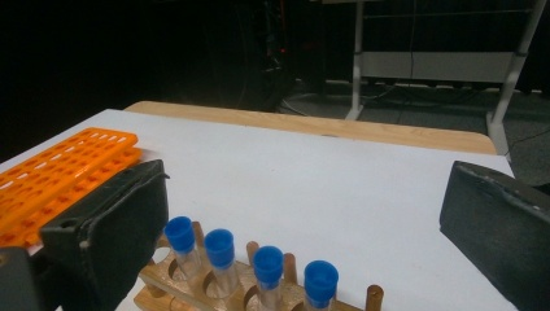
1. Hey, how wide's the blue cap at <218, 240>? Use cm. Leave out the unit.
1.4
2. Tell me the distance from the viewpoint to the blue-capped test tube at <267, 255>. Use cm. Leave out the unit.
14.9
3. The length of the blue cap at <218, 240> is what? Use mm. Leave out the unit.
21
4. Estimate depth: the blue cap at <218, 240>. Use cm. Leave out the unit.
15.8
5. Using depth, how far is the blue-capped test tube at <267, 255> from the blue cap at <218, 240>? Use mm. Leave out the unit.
30
